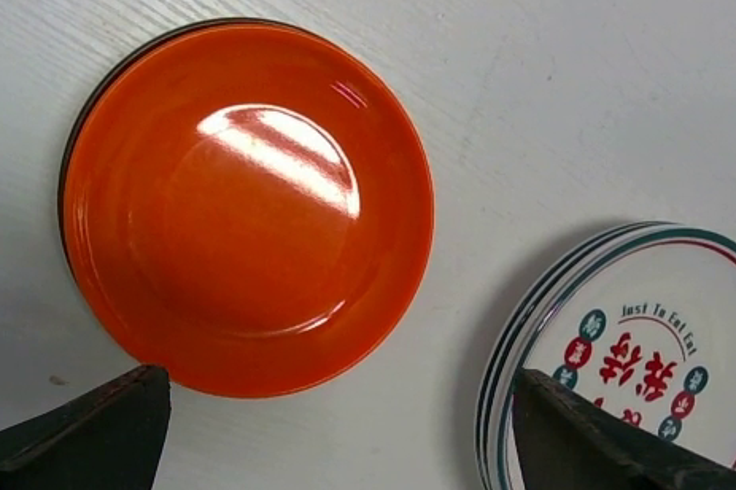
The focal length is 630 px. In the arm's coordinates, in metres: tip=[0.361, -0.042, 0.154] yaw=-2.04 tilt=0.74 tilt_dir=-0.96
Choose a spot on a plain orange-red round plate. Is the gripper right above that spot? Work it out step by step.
Plain orange-red round plate: at (247, 194)
Going straight down, the gripper lands at: (227, 281)
Gap right in the picture ≈ 0.010 m
Gap up in the picture ≈ 0.036 m
Picture right, in the arm's axes = (cos(yaw), sin(yaw)) = (cos(-2.04), sin(-2.04)) = (-0.452, -0.892)
Picture up, in the arm's axes = (-sin(yaw), cos(yaw)) = (0.892, -0.452)
Move = gap right * picture right + gap up * picture up = 0.010 * (-0.452, -0.892) + 0.036 * (0.892, -0.452) = (0.028, -0.025) m
Target = tip + move = (0.361, -0.042) + (0.028, -0.025) = (0.389, -0.067) m
Distance to move = sqrt(0.028^2 + (-0.025)^2) = 0.038 m
Lined up (within 0.02 m)? 0.038 >= 0.02, so no
